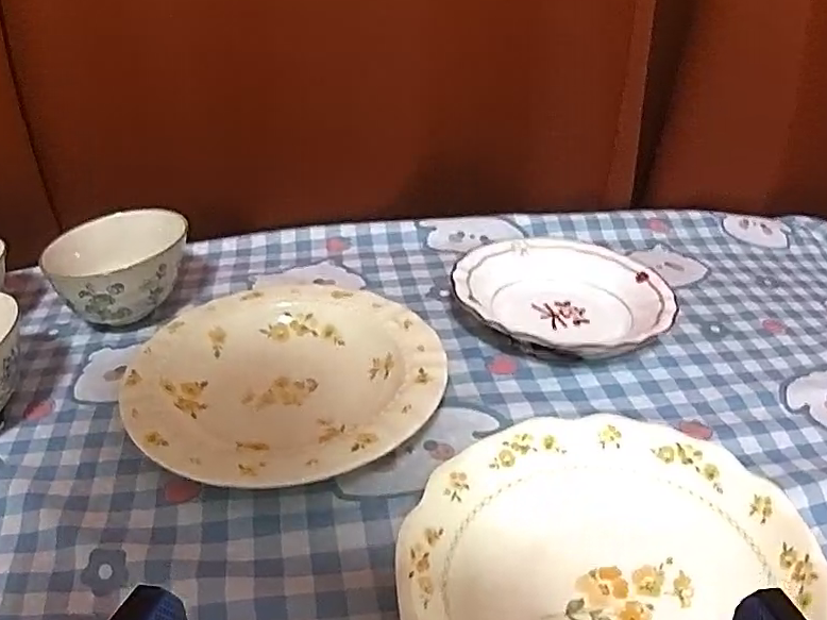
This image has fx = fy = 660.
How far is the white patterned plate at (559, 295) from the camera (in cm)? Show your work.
Real size: about 17.6 cm
Opposite edges: (455, 267), (673, 322)
Size in the image = sqrt((673 - 455)^2 + (322 - 267)^2) = 225 px
Distance from the camera = focal length * real size / size in the image = 660 * 17.6 / 225 = 51.6 cm
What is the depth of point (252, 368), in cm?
43.4
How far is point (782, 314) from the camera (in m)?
0.562
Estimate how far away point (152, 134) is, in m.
0.525
